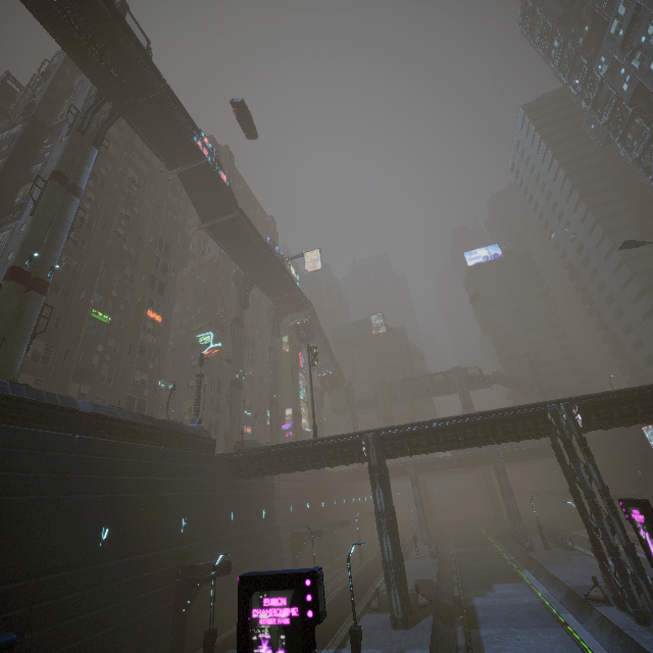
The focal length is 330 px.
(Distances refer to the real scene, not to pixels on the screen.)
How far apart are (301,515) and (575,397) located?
108ft

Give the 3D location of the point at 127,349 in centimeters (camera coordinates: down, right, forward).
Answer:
(242, -2100, 3438)

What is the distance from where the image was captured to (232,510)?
91.3ft

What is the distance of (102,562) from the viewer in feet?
56.0

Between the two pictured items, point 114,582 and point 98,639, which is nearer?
point 98,639

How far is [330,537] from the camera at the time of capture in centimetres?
4556

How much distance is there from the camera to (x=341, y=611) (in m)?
25.2

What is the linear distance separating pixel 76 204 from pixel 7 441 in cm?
1880

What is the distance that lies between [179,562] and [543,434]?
1024 inches

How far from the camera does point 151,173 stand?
150 feet

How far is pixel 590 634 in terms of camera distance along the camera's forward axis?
1823cm

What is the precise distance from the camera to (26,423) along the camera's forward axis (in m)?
15.3

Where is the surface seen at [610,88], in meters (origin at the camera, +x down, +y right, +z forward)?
(-31.90, 38.05, 43.72)

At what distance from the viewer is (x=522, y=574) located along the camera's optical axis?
108ft

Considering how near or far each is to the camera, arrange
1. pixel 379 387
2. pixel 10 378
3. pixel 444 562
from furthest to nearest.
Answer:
pixel 379 387, pixel 444 562, pixel 10 378

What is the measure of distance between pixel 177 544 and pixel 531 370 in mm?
67395

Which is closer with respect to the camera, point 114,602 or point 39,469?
point 39,469

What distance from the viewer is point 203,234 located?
193 feet

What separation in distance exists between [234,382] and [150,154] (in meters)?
32.9

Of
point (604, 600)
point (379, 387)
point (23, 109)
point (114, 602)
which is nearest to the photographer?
point (114, 602)

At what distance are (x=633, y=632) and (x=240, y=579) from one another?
72.6 feet

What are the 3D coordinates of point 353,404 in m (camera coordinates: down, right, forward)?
(16.53, 5.72, 69.12)
